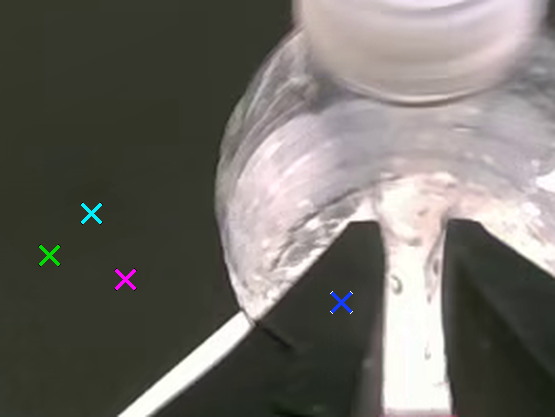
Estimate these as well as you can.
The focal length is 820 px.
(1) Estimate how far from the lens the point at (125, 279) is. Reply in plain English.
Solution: The point at (125, 279) is at a depth of 32.9 centimeters.
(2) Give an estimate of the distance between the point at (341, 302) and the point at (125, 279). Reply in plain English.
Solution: Between the point at (341, 302) and the point at (125, 279), the distance is 25.9 centimeters.
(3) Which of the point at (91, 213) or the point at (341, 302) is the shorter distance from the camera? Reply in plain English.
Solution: Measured from the camera, the closer of the point at (91, 213) and the point at (341, 302) is the point at (341, 302).
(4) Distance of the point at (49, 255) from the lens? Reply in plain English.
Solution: The range from the camera to the point at (49, 255) is 33.7 centimeters.
